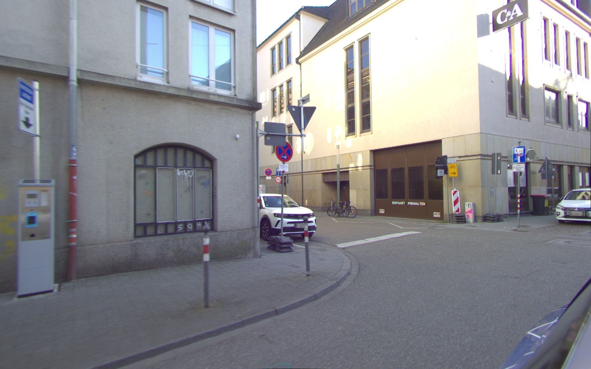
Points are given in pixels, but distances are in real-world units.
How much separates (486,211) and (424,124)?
17.0ft

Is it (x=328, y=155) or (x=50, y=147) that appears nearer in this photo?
(x=50, y=147)

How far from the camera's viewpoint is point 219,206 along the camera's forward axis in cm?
693

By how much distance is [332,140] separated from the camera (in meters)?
22.6

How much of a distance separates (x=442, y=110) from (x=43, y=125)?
52.4 feet

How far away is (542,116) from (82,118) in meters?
21.2

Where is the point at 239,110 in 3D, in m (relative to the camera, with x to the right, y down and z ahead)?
(-1.26, -1.62, 7.31)

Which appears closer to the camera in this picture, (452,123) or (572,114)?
(452,123)

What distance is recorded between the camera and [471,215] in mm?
14142

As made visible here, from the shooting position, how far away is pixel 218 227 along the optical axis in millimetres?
6926

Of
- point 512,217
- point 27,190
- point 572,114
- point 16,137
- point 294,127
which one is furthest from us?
point 294,127

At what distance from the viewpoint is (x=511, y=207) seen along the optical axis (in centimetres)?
1504

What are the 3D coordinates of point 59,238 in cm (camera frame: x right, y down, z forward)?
(-395, 94, 520)

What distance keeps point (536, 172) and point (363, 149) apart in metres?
9.27

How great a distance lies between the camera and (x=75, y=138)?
5308 millimetres

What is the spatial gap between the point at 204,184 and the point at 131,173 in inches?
61.8

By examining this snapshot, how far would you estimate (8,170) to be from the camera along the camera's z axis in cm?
487

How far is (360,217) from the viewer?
17.7m

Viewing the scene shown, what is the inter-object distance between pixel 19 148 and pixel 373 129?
57.2 feet

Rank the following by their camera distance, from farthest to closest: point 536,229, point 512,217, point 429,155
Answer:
point 429,155 → point 512,217 → point 536,229

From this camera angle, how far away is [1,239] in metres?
4.79

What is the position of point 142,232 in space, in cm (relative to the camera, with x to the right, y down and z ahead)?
(-303, 100, 621)

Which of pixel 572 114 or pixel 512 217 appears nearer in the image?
pixel 512 217
